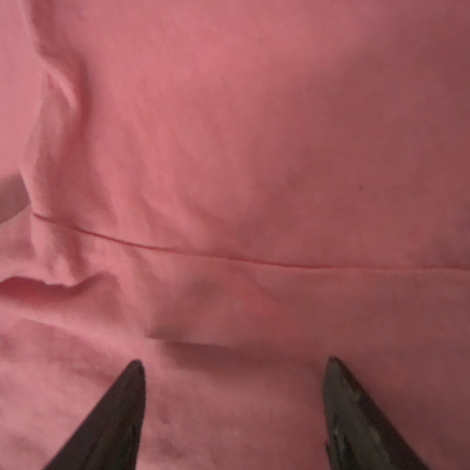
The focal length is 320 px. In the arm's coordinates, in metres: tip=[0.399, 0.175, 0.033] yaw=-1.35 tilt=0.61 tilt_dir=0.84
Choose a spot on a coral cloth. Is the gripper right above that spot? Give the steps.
Coral cloth: pixel (240, 149)
Spot straight below the gripper: (232, 374)
Error right in the image: about 0.000 m
Error up in the image: about 0.065 m
Image right, in the arm's axes = (cos(yaw), sin(yaw)) = (cos(-1.35), sin(-1.35)) = (0.219, -0.976)
Image up, in the arm's axes = (-sin(yaw), cos(yaw)) = (0.976, 0.219)
Move = error right * image right + error up * image up = 0.000 * (0.219, -0.976) + 0.065 * (0.976, 0.219) = (0.063, 0.014) m
Target = tip + move = (0.399, 0.175) + (0.063, 0.014) = (0.462, 0.189) m
Distance to move = sqrt(0.063^2 + 0.014^2) = 0.065 m
Lined up (within 0.02 m)? 0.065 >= 0.02, so no
